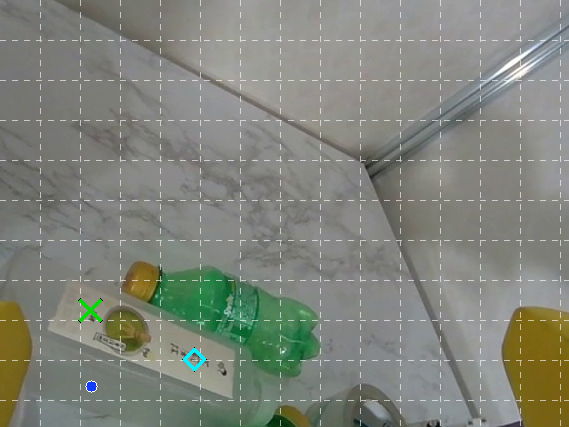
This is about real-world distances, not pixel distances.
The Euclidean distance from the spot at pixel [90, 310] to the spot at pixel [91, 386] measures 4.4 cm.
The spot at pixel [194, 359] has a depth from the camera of 29.5 cm.
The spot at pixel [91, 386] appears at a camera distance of 26.6 cm.
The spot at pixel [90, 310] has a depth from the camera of 25.9 cm.
